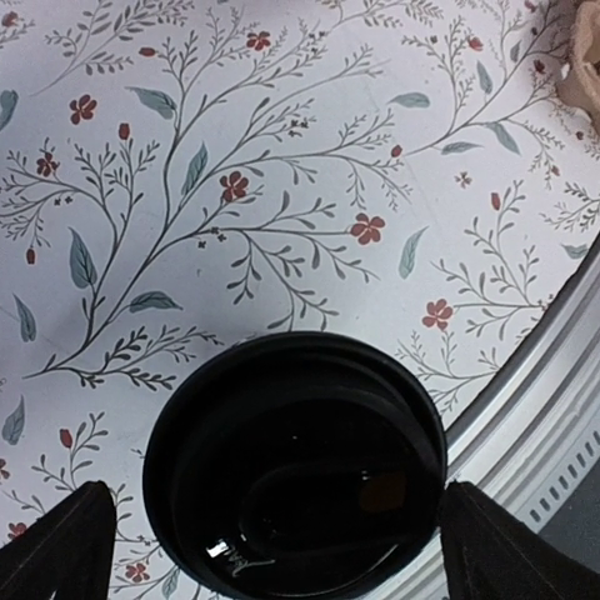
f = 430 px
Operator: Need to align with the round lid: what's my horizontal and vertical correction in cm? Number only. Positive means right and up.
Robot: 0.4, 0.9
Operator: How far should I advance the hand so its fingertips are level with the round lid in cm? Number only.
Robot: 0.7
